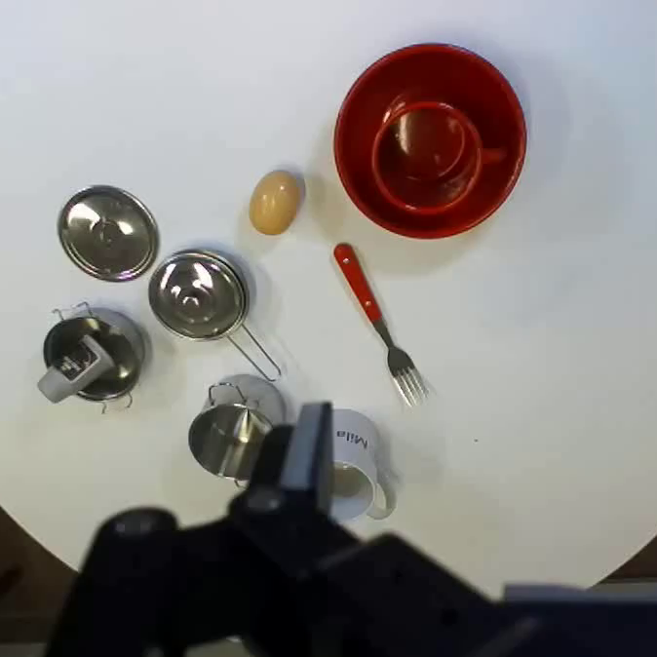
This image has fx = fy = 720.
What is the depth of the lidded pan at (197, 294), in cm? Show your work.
Actual span ≈ 7.6 cm
Edges: (209, 339), (242, 273)
Span in pixels = √((242 − 209)² + (339 − 273)²) = 74 px
Depth = focal length × actual span ÷ span in pixels = 720 × 7.6 ÷ 74 = 73.9 cm
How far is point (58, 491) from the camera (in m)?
0.845
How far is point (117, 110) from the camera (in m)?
0.647
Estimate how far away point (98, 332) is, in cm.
71.7
